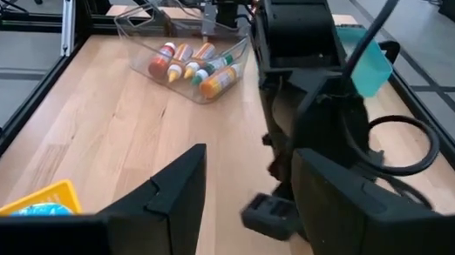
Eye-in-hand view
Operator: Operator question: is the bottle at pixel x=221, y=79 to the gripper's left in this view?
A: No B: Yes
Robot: B
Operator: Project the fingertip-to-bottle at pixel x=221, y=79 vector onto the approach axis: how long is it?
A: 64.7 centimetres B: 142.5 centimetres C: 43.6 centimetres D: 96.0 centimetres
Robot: C
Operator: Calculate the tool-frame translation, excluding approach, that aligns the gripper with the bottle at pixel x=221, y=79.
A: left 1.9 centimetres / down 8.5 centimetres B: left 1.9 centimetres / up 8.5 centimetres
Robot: A
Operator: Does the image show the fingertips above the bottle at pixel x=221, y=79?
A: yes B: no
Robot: B
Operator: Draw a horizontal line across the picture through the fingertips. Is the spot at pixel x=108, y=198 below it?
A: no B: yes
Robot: B
